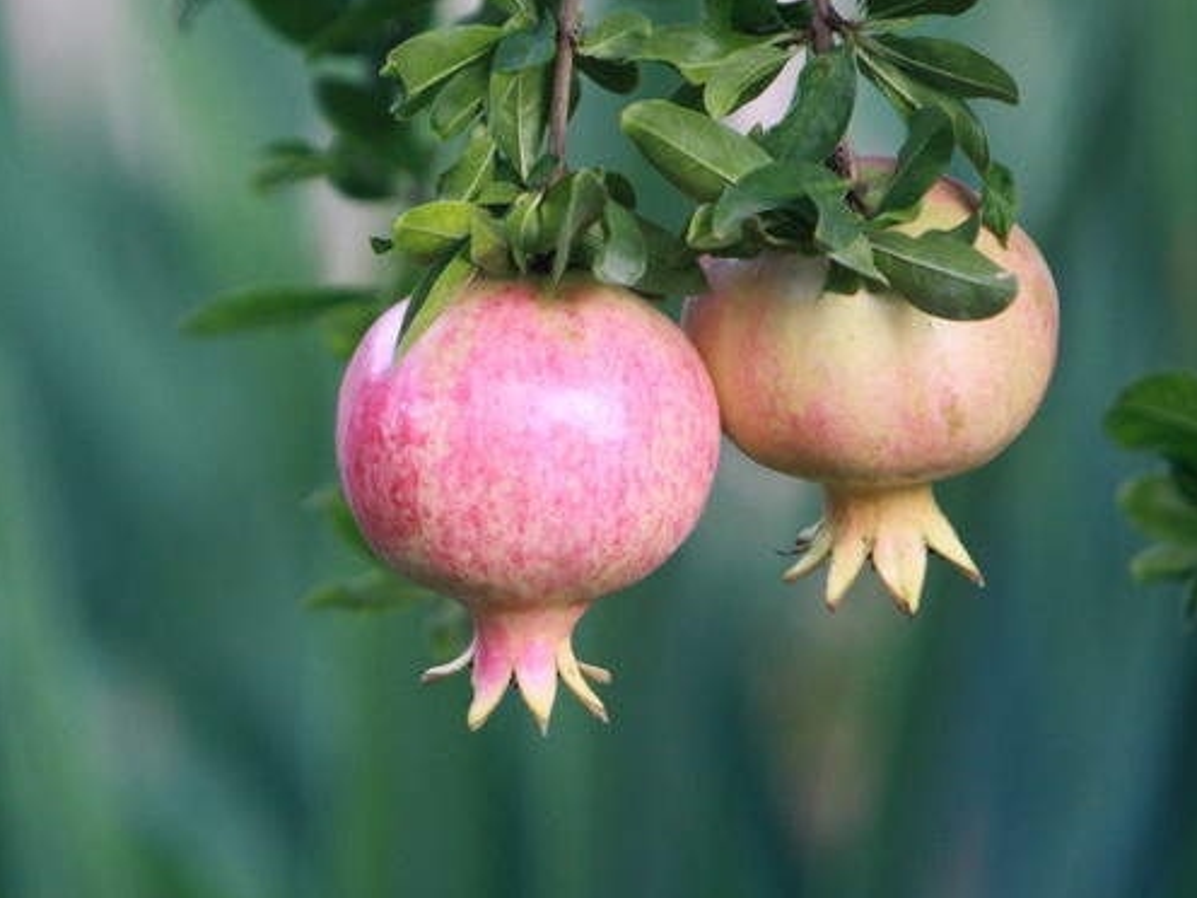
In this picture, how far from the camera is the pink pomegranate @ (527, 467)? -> Around 48.4 centimetres.
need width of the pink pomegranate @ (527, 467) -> I'd put it at 7.9 centimetres.
